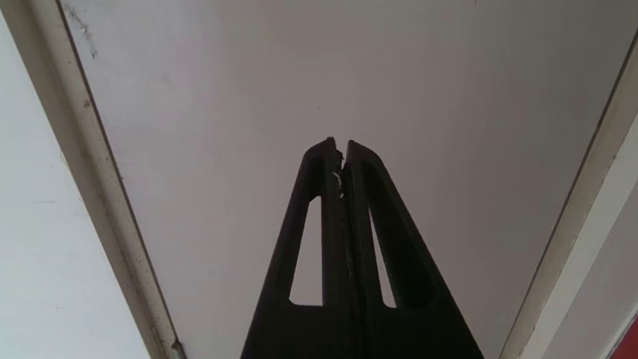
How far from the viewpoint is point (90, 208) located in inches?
20.65

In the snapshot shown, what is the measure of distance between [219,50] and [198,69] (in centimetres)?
2.8

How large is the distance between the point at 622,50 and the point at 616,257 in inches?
9.83

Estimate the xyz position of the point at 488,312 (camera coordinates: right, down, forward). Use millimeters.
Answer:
(237, 185, 702)

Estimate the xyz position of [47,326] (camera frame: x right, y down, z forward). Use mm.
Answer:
(-374, 202, 663)

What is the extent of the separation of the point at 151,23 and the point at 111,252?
0.29m

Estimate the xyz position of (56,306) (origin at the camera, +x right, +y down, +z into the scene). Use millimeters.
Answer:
(-344, 167, 632)

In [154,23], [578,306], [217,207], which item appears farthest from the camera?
[578,306]

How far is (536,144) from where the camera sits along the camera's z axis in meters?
0.51

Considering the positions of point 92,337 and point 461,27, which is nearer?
point 461,27

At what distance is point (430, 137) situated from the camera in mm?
504

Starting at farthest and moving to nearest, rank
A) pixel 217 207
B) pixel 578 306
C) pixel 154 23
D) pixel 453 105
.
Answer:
pixel 578 306, pixel 217 207, pixel 453 105, pixel 154 23

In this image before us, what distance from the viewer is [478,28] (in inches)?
16.98

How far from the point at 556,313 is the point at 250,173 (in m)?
0.45

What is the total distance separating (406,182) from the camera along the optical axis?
1.785ft

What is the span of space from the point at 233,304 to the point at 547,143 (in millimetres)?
440

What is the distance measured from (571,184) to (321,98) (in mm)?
298

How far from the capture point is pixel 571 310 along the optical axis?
641 mm

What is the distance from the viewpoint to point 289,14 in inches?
16.44

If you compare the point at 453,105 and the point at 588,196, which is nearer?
the point at 453,105

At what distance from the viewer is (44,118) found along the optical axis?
44.3cm

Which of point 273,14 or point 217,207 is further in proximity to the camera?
point 217,207

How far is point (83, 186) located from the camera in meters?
0.51
